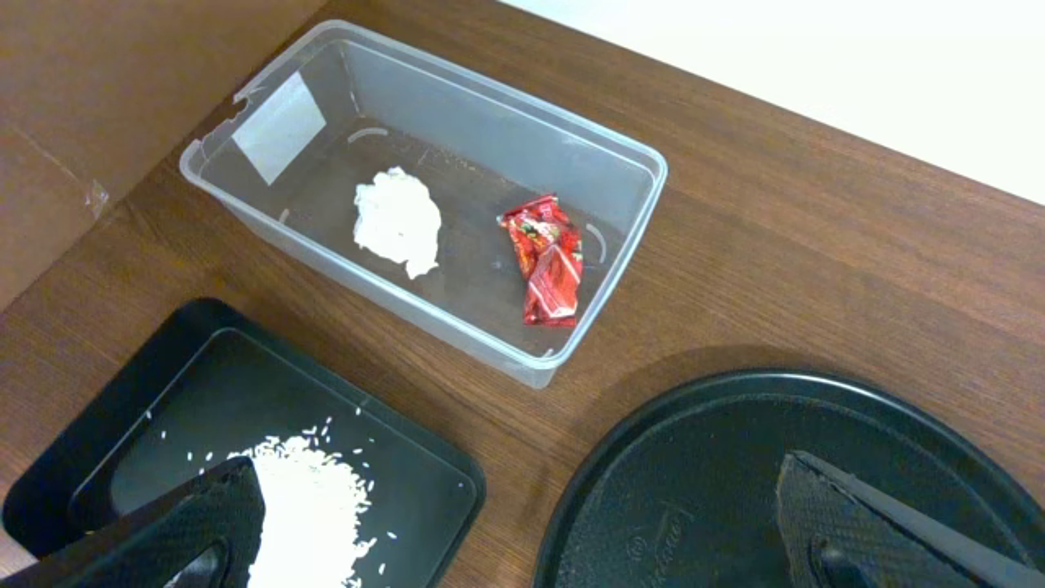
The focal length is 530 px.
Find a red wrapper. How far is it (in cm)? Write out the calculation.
Location: (542, 231)
Endpoints: (522, 269), (582, 254)
Size in pixels = sqrt((582 - 522)^2 + (269 - 254)^2) = 62 px
Real size ≈ 5.1 cm
Distance = focal length * real size / size in pixels = 530 * 5.1 / 62 = 43.6 cm
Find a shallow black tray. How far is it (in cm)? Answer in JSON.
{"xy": [216, 386], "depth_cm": 40.1}
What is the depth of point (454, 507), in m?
0.367
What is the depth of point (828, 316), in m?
0.434
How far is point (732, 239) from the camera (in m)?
0.466
